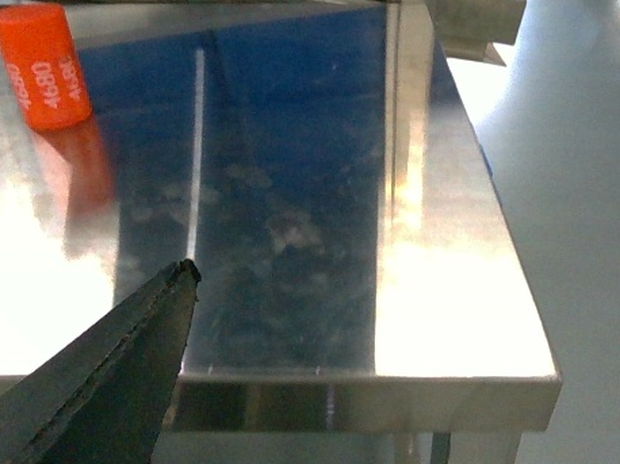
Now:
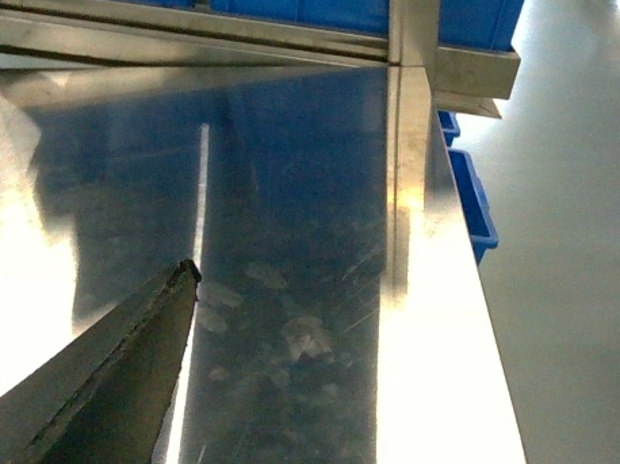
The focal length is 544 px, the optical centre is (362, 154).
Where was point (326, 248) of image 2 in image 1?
[318, 152]
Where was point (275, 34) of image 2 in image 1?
out of view
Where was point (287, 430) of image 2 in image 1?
[268, 317]
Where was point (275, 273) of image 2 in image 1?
[260, 174]
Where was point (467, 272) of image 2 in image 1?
[475, 174]
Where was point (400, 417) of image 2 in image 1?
[400, 304]
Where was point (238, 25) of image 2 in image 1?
out of view
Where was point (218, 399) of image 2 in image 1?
hidden
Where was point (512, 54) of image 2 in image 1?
out of view
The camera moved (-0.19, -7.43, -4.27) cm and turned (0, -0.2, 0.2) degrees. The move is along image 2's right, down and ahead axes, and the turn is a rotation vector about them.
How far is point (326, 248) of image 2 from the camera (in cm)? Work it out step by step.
Match in image 1: (318, 152)
Lens distortion: small
Without the rotation = (318, 152) rotated by (0, 0.2, -0.2) degrees = (320, 152)
Disparity in y = 152 - 248 = -96 px
Pixels from centre = 152 - 154 = -2 px
Depth = (focal length · move down - pixels from centre · move ahead) / disparity = (544 · (-7.43) - (-2) · (-4.27)) / (-96) = (-4041.92 - 8.54) / (-96) = -4050.46 / (-96) = 42.2 cm
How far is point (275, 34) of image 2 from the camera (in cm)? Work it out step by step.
Match in image 1: out of view, so can't triangulate
Depth by eye ≈ 77.0 cm
